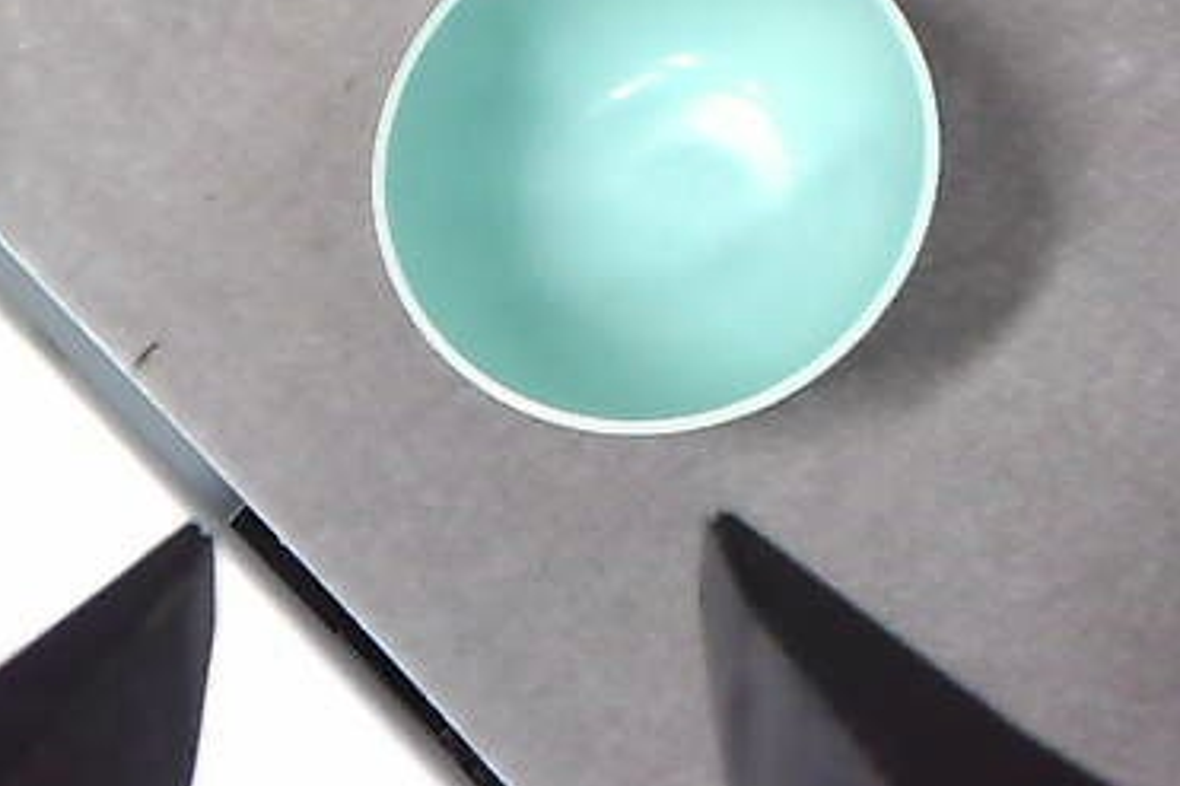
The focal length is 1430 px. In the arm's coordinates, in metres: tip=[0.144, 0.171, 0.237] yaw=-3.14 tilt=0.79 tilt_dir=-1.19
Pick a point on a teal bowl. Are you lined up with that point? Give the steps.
Teal bowl: at (656, 170)
Going straight down, the gripper lands at: (788, 686)
Error right in the picture ≈ -0.021 m
Error up in the picture ≈ 0.120 m
Picture right, in the arm's axes = (cos(yaw), sin(yaw)) = (cos(-3.14), sin(-3.14)) = (-1.000, -0.002)
Picture up, in the arm's axes = (-sin(yaw), cos(yaw)) = (0.002, -1.000)
Move = error right · picture right + error up · picture up = -0.021 · (-1.000, -0.002) + 0.120 · (0.002, -1.000) = (0.021, -0.120) m
New position = tip + move = (0.144, 0.171) + (0.021, -0.120) = (0.165, 0.051) m
Length of the move = √(0.021² + (-0.120)²) = 0.122 m
Lined up (within 0.02 m)? 0.122 ≥ 0.02, so no
